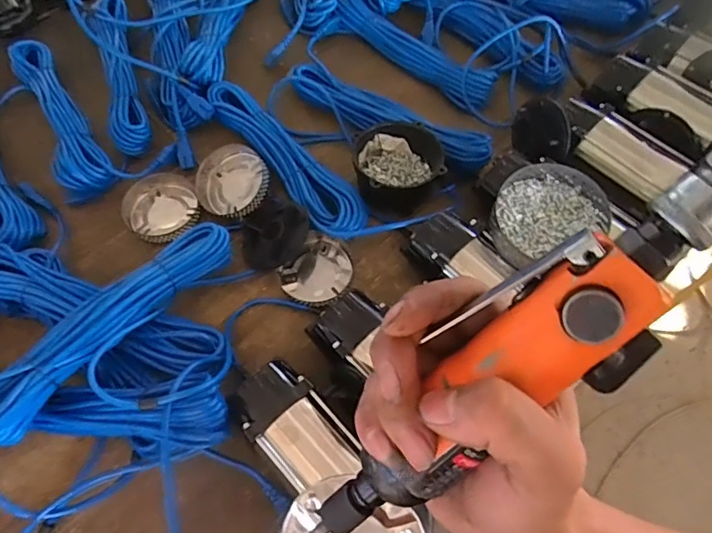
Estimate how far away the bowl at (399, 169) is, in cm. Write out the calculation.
Endpoints: (353, 167), (446, 167)
Actual span ≈ 13.5 cm
Span in the image = 446 - 353 = 93 px
Focal length ≈ 510 px
Distance from the camera = focal length · actual span / span in the image = 510 · 13.5 / 93 = 74.0 cm
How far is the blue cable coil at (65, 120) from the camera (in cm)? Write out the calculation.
Endpoints: (13, 42), (97, 195)
Actual span ≈ 27.3 cm
Span in the image = √((97 - 13)² + (195 - 42)²) = 175 px
Distance from the camera = focal length · actual span / span in the image = 510 · 27.3 / 175 = 79.6 cm
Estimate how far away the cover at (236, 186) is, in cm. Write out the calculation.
Endpoints: (195, 181), (269, 181)
Actual span ≈ 10.9 cm
Span in the image = 269 - 195 = 74 px
Distance from the camera = focal length · actual span / span in the image = 510 · 10.9 / 74 = 75.1 cm
